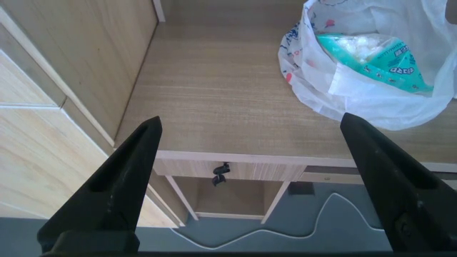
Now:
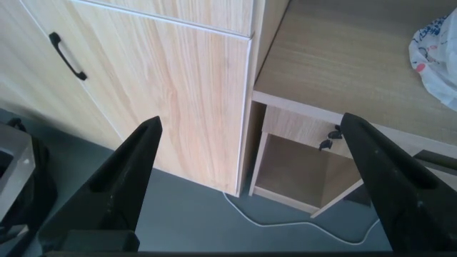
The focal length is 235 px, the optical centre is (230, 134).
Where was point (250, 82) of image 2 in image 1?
[102, 141]
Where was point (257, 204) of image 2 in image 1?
[206, 227]
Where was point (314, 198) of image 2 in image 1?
[258, 207]
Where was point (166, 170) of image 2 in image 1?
hidden
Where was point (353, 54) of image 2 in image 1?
[225, 74]
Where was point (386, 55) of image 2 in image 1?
[259, 68]
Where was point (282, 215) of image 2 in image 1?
[233, 230]
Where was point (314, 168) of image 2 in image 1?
hidden
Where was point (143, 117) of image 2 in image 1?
[25, 189]
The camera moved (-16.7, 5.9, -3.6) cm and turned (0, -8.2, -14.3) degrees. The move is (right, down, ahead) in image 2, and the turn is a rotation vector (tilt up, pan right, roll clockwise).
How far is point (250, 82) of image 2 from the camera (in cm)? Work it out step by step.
Same point in image 1: (102, 141)
Lens distortion: small
Corrected for the turn = (102, 141) rotated by (0, 8.2, 14.3) degrees = (144, 115)
Shift in x = 144 - 250 = -106 px
Pixels from centre = 144 - 230 = -86 px
Depth = (focal length · move right - pixels from centre · move ahead) / shift = (235 · (-16.7) - (-86) · (-3.6)) / (-106) = (-3924.5 - 309.6) / (-106) = -4234.1 / (-106) = 39.9 cm
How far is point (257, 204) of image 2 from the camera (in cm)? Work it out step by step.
Same point in image 1: (206, 227)
Lens distortion: small
Corrected for the turn = (206, 227) rotated by (0, 8.2, 14.3) degrees = (217, 221)
Shift in x = 217 - 257 = -40 px
Pixels from centre = 217 - 230 = -13 px
Depth = (focal length · move right - pixels from centre · move ahead) / shift = (235 · (-16.7) - (-13) · (-3.6)) / (-40) = (-3924.5 - 46.8) / (-40) = -3971.3 / (-40) = 99.3 cm
